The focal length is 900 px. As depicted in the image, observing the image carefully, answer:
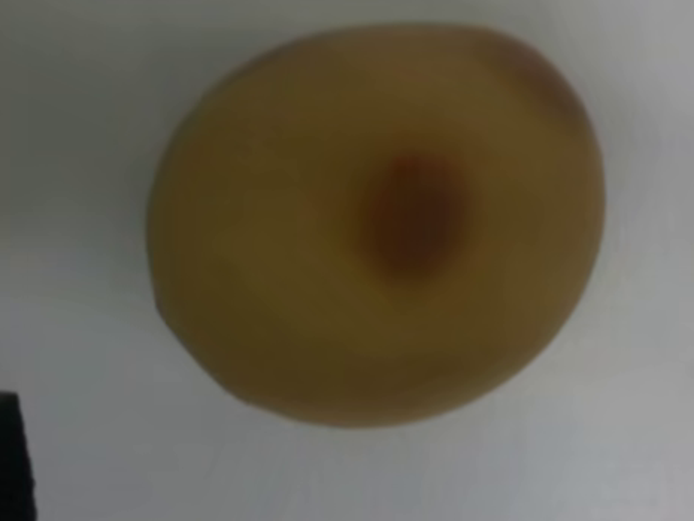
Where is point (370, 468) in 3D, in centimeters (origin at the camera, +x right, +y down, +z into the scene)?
(0.5, 4.3, 18.8)

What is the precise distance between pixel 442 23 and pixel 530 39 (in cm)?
1.8

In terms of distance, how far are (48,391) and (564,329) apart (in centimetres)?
10.6

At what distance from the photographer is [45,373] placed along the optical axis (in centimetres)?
18.7

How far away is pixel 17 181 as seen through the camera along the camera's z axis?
0.598 feet

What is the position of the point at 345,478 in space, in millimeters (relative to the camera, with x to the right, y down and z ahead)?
(0, 45, 188)

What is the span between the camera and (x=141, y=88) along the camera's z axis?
17.9cm

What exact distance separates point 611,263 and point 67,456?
0.386 feet

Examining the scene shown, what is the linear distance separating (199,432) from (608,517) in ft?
0.284

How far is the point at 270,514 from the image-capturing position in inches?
7.48

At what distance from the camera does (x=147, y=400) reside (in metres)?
0.187

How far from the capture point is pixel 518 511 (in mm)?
188

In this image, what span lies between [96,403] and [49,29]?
75 mm

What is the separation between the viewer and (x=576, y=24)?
0.175m

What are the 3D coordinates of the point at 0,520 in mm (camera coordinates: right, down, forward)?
(-41, 31, 112)

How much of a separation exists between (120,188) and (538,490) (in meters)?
0.105

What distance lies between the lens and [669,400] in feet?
0.604

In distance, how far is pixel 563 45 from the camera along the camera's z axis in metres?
0.175
